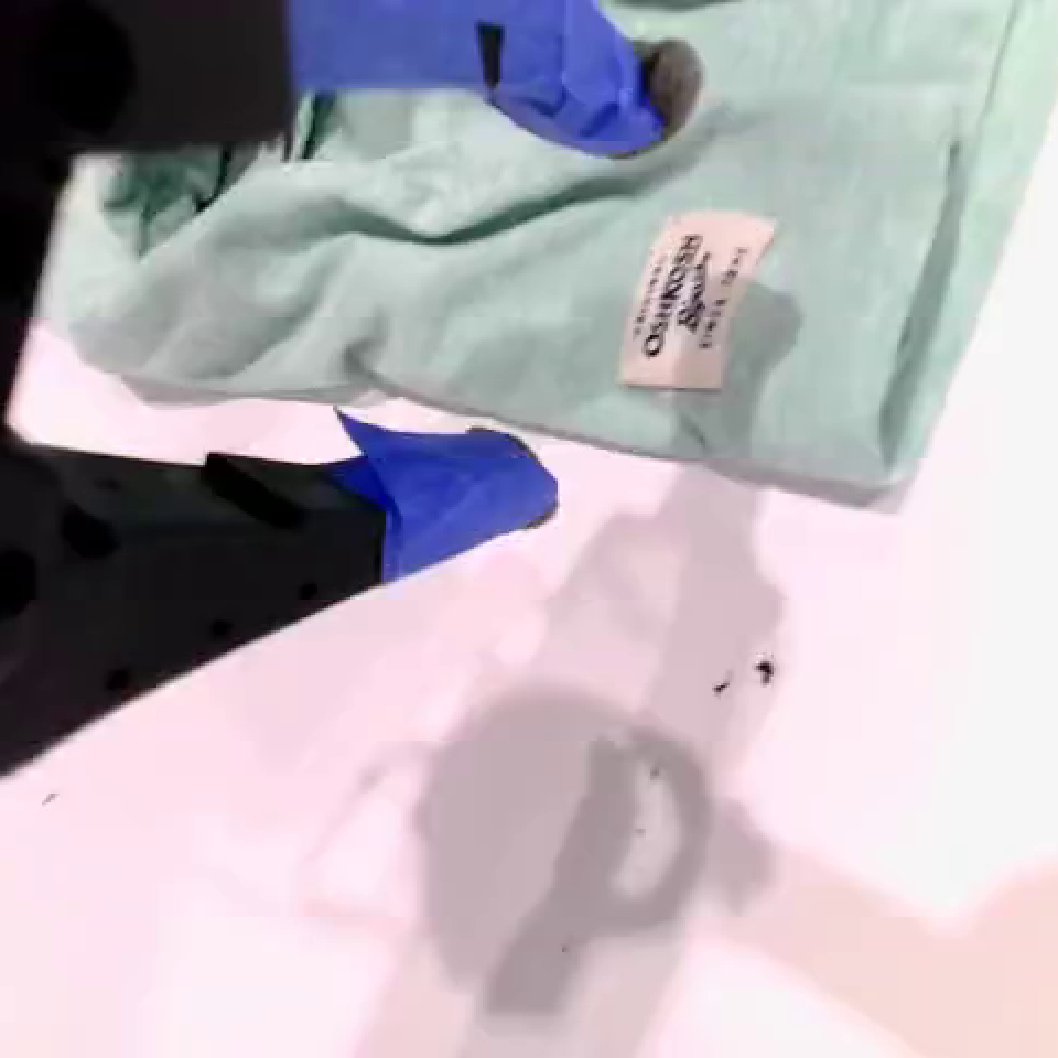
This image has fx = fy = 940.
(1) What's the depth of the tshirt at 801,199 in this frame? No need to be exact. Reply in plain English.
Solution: About 13cm.
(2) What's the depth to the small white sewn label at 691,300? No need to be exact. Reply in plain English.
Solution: I'd say 14cm.
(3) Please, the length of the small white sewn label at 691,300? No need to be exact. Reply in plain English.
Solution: close to 3cm
